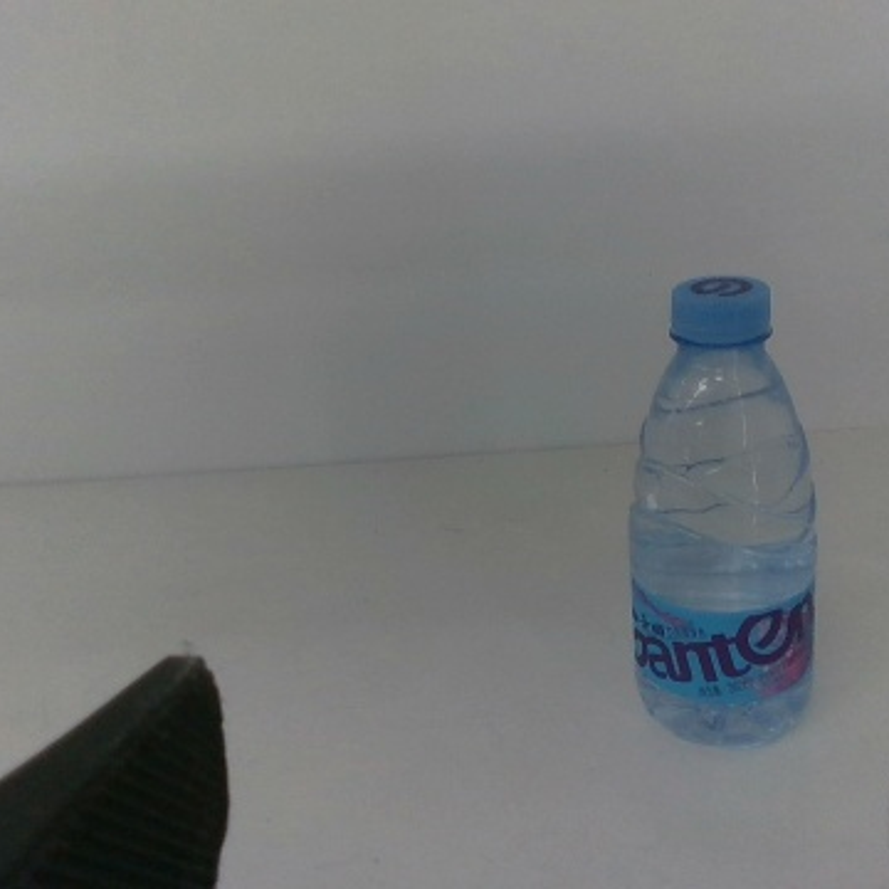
Q: The gripper tips — how far from the bottle? [m]
A: 0.258
